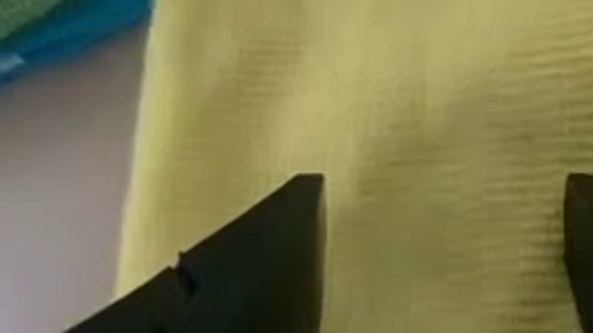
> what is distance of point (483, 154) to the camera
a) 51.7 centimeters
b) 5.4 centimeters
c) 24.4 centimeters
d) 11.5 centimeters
d)
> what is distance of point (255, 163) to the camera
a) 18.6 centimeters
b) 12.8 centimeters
b)
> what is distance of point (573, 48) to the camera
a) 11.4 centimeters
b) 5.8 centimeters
a)
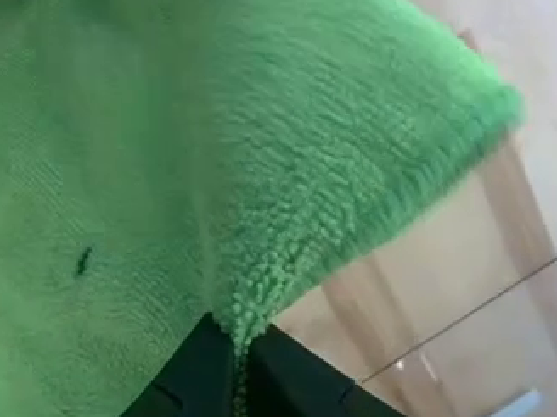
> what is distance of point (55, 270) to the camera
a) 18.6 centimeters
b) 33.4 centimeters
a)
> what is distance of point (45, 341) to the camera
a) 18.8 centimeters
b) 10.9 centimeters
a)
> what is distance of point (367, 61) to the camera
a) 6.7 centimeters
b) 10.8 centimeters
b)
